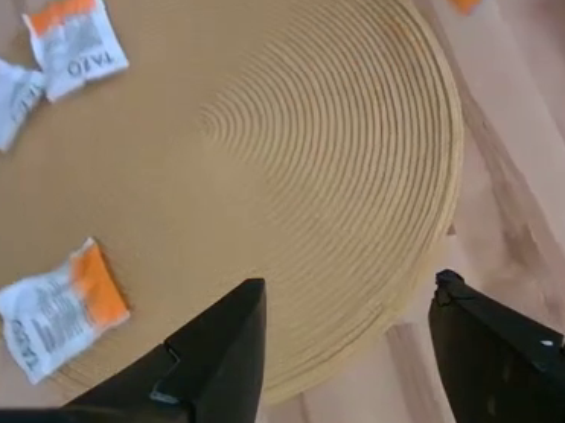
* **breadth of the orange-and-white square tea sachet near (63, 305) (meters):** 0.078
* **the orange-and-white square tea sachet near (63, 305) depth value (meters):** 0.315
